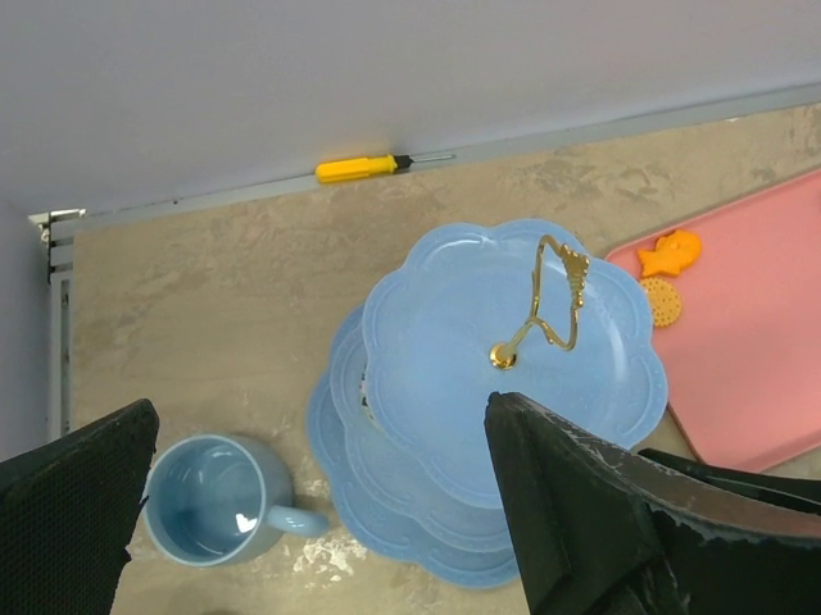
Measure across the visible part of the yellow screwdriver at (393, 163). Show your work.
Actual size ≈ 14.8 cm
Edge pixels: (315, 174), (454, 155)
Size in the image = √((454 - 315)² + (174 - 155)²) = 140 px
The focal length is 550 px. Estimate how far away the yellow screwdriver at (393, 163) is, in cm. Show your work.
Depth = focal length · actual size / size in the image = 550 · 14.8 / 140 = 58.1 cm
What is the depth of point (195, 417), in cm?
49.8
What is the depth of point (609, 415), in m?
0.279
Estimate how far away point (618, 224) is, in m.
0.538
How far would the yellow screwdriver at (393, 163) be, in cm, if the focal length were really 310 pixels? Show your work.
Depth = focal length · actual size / size in the image = 310 · 14.8 / 140 = 32.8 cm
